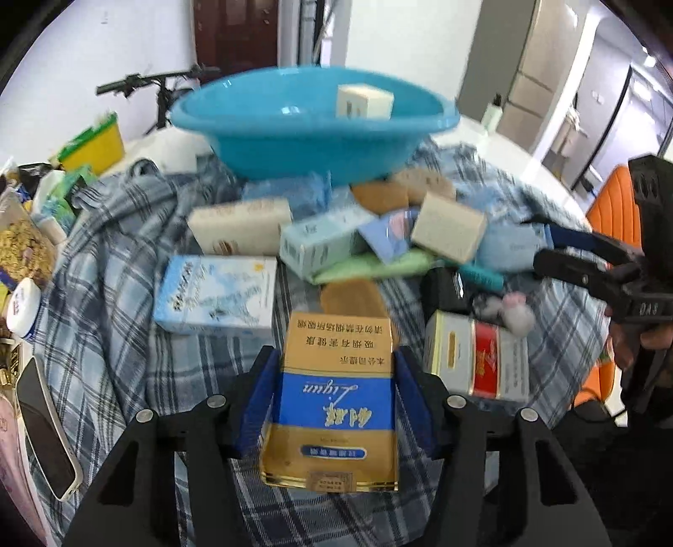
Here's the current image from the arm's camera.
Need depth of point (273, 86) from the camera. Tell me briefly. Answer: Estimated at 13.0 inches.
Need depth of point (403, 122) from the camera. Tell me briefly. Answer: Estimated at 6.7 inches.
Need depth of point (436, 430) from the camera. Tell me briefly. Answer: Estimated at 2.7 inches.
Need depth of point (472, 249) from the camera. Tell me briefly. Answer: Estimated at 7.2 inches.
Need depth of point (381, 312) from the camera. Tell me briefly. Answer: Estimated at 7.1 inches.
